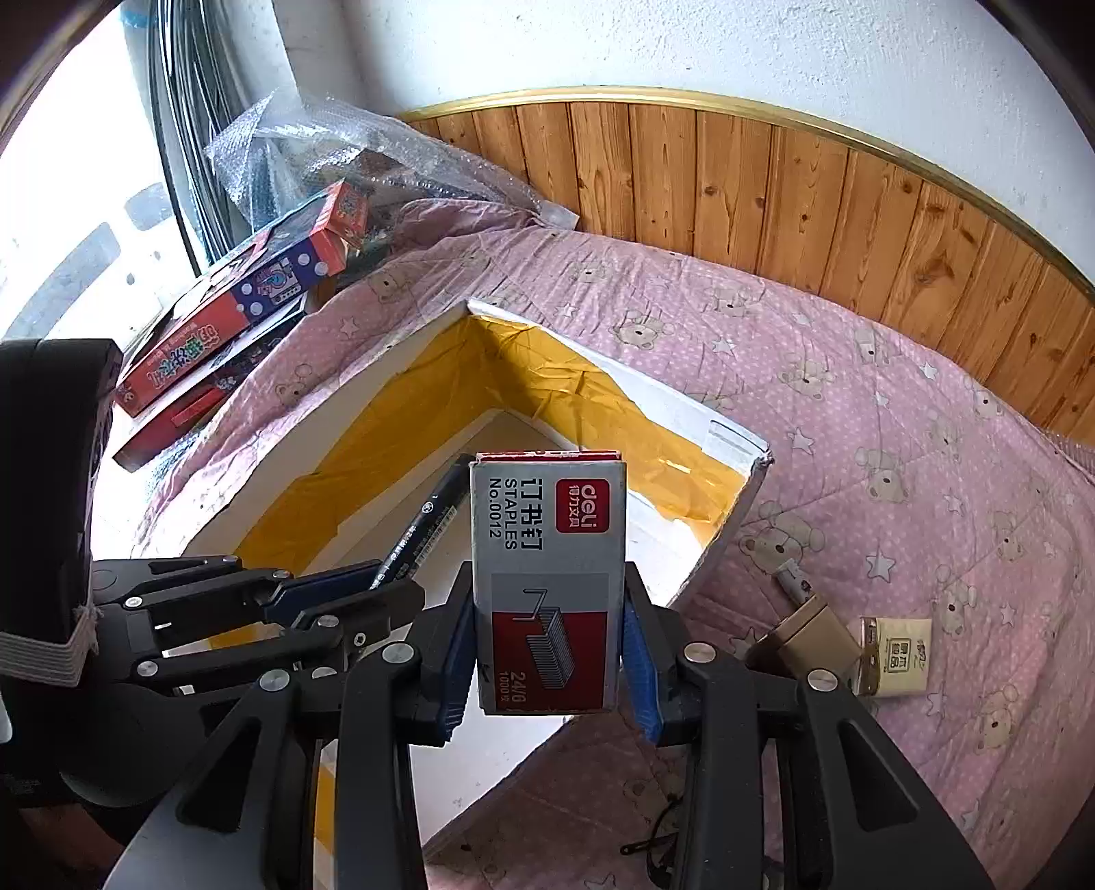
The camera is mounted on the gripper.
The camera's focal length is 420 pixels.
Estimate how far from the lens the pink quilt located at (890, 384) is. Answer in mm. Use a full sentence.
The z-distance from the camera to the pink quilt located at (890, 384) is 336 millimeters.

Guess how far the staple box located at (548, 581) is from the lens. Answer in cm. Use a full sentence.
From the viewpoint of this photo, the staple box located at (548, 581) is 9.9 centimeters away.

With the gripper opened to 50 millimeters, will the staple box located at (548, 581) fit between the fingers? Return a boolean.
true

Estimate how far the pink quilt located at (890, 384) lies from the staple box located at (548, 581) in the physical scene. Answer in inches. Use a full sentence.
In the real scene, the staple box located at (548, 581) and the pink quilt located at (890, 384) are separated by 17.8 inches, point to point.

